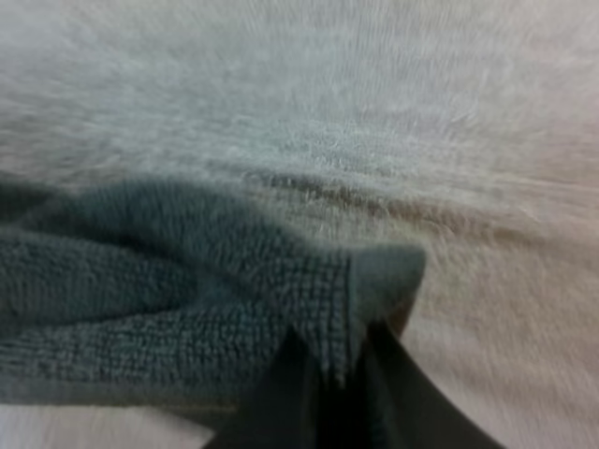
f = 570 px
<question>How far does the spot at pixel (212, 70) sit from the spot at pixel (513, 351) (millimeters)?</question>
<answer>219</answer>
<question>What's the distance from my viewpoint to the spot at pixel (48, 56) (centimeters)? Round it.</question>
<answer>35</answer>
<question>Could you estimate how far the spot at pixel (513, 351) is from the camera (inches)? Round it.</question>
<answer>11</answer>
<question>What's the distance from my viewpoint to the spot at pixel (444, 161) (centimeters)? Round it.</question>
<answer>30</answer>
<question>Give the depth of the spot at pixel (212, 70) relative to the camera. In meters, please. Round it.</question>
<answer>0.32</answer>
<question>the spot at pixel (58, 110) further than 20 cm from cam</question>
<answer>yes</answer>
